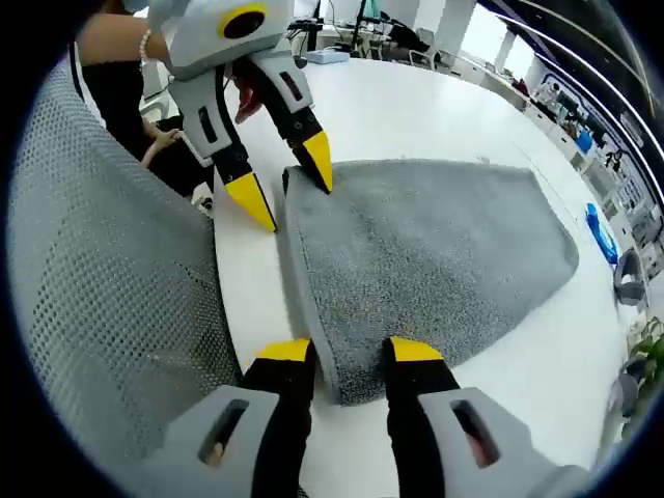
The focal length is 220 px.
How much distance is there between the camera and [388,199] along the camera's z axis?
16.9 centimetres

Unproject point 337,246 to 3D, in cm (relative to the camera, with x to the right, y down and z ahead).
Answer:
(-0.4, 0.2, 14.2)

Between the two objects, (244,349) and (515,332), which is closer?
(244,349)

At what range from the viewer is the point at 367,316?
0.398 ft

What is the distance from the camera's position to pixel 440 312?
127mm

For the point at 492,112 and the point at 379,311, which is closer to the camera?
the point at 379,311

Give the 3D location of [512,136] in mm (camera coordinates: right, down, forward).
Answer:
(421, -266, 380)

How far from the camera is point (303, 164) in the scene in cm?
16.5

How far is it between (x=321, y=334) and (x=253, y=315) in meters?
0.047

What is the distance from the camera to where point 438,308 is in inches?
5.05

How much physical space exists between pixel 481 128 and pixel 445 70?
144.51 inches

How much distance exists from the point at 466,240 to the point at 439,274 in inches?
1.81

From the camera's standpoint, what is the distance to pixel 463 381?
0.377 feet

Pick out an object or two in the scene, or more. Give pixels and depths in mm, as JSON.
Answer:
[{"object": "towel", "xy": [425, 249], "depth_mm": 150}]

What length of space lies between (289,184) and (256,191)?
32 millimetres

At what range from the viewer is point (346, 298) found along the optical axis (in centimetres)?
12.5

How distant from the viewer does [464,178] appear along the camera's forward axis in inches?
7.92

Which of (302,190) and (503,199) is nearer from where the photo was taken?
(302,190)
